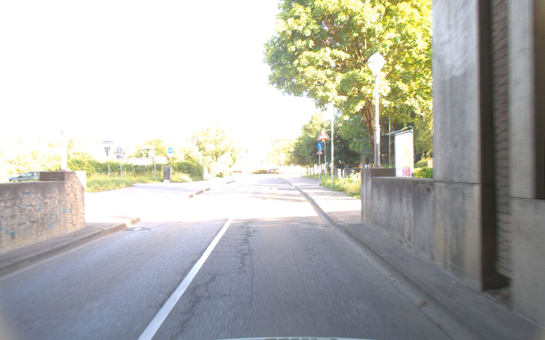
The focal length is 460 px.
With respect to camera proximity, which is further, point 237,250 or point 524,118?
point 237,250

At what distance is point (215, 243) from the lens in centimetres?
957

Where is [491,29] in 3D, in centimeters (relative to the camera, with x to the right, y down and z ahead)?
(246, -151, 526)

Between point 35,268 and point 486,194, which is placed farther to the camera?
point 35,268

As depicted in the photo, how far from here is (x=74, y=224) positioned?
11073 millimetres

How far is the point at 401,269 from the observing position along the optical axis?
264 inches

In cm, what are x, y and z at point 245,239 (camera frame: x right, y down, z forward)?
(-71, 154, 1020)

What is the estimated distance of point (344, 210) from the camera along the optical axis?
15.7 meters

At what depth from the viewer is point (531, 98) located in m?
4.33

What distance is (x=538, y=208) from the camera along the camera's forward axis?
13.9 ft

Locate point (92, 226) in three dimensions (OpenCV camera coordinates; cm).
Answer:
(-503, 155, 1252)

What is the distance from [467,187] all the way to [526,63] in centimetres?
180

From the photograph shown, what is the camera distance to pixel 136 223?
1427 centimetres

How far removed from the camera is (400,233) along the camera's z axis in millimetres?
8622

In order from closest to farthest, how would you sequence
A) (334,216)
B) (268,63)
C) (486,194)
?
1. (486,194)
2. (334,216)
3. (268,63)

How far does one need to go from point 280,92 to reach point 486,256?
17203 mm

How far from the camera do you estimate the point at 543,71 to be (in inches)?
166

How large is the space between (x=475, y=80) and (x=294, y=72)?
15511 mm

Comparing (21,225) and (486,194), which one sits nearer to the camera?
(486,194)

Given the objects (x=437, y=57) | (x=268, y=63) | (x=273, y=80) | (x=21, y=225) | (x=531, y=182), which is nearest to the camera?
(x=531, y=182)

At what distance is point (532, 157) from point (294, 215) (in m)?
11.5

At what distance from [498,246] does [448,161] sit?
1420 mm

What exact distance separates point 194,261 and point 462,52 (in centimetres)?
520
